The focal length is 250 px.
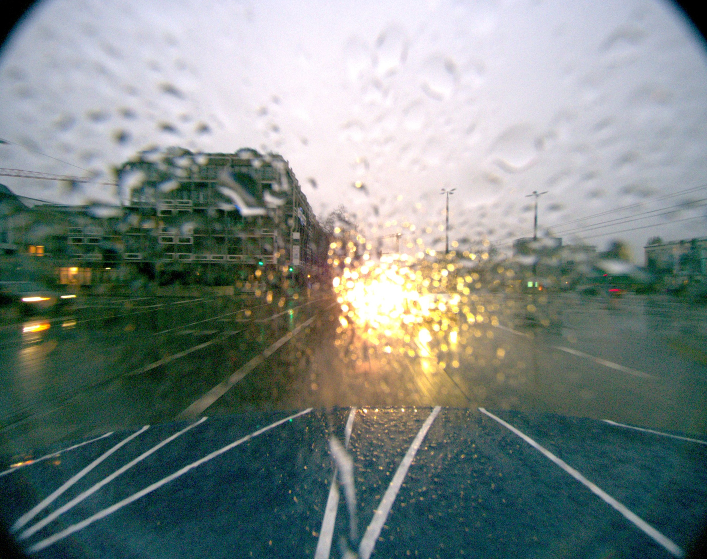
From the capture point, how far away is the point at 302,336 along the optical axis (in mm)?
7610

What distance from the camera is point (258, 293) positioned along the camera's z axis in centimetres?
2867

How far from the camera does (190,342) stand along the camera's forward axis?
701 centimetres

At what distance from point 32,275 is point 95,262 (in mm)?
10060

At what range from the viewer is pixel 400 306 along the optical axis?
544 inches

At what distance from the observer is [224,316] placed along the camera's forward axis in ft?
37.1

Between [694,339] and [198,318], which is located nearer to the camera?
[694,339]

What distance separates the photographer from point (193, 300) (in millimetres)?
18092

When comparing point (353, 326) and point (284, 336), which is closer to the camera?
point (284, 336)

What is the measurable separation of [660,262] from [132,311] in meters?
78.5

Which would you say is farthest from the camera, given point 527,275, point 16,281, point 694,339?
point 527,275

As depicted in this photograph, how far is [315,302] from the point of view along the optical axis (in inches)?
687

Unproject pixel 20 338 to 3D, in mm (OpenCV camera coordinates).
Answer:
(-9783, 1629, 7266)

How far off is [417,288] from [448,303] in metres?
1.60

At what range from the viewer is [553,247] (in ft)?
206

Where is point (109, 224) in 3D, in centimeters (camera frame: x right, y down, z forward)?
(-3983, -928, 4025)

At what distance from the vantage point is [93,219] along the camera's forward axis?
4017 cm

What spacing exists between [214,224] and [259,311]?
3217cm

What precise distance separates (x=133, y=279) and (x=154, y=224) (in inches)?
399

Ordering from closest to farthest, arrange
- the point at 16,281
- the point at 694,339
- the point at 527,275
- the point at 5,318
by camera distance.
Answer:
the point at 694,339
the point at 5,318
the point at 16,281
the point at 527,275

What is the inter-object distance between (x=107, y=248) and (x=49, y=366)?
56.1 metres

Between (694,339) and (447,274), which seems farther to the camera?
(447,274)

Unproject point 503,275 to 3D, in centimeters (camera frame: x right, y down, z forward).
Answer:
(4379, -192, 7325)
